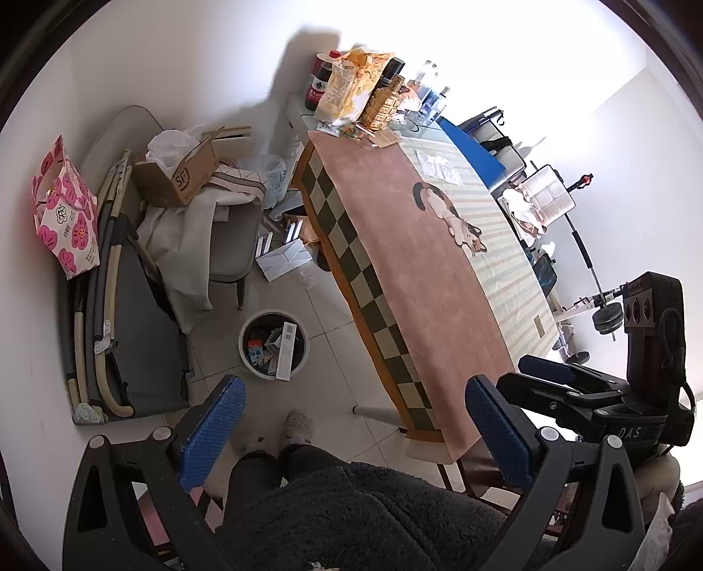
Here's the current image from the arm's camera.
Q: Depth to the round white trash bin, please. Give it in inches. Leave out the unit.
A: 35.8
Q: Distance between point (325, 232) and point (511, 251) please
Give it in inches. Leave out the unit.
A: 25.8
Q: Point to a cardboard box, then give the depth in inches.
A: (180, 175), 20.7 inches
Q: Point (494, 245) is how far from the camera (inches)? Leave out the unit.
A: 31.7
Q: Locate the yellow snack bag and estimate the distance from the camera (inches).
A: (352, 83), 21.8 inches
